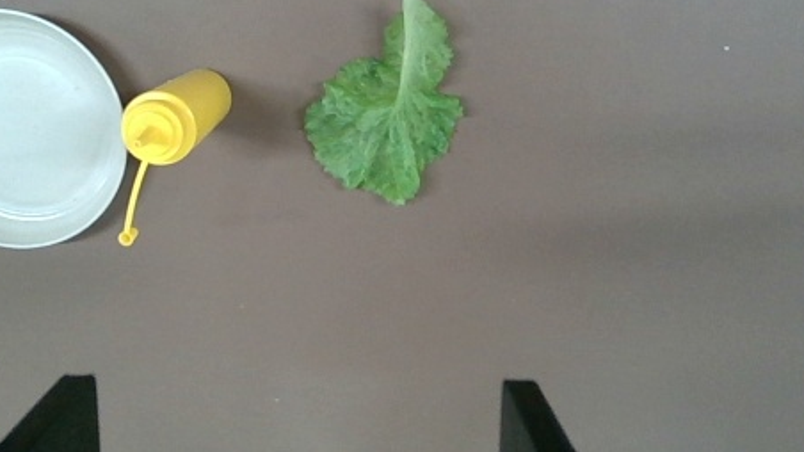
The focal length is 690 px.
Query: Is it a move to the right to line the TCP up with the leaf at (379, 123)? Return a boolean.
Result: True
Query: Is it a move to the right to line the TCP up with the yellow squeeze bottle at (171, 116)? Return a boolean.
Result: False
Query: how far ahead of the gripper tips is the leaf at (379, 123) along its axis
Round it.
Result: ~39 centimetres.
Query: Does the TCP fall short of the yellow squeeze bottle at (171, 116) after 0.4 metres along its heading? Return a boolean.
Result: False
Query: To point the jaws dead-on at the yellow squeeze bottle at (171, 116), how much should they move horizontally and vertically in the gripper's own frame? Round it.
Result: Left by 10 centimetres, up by 5 centimetres.
